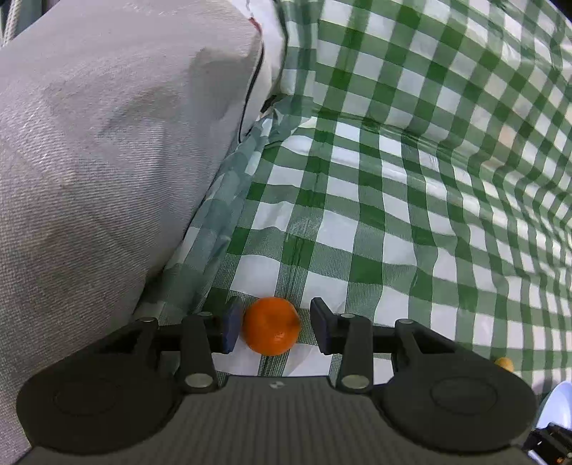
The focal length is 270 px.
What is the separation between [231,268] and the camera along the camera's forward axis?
0.638 feet

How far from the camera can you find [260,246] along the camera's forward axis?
207mm

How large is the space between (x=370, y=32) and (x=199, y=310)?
1.143ft

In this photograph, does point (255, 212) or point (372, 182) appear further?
point (372, 182)

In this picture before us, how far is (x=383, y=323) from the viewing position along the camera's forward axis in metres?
0.189

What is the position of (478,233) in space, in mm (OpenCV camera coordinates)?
(247, -7, 263)

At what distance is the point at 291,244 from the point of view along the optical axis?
21.4 cm

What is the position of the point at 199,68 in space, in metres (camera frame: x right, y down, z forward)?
(-0.048, -0.103, 0.132)

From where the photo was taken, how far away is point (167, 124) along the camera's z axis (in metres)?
0.128

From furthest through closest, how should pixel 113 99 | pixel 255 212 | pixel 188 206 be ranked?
pixel 255 212, pixel 188 206, pixel 113 99

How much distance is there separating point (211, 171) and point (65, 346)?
0.524 ft

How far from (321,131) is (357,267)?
19.0 centimetres

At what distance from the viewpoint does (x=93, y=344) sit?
0.214 feet

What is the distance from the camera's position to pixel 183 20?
116 mm

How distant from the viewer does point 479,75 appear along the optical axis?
228 millimetres

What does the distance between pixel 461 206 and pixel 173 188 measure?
0.326 metres

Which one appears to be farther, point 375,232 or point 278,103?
point 278,103

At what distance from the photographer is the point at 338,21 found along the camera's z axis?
0.767 ft

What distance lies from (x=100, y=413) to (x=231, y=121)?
0.779ft

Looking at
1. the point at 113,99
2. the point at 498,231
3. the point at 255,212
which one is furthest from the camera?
the point at 498,231

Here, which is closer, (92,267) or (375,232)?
(92,267)

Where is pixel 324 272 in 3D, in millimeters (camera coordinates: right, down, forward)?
(36, 26, 206)

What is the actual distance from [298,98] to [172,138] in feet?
0.637
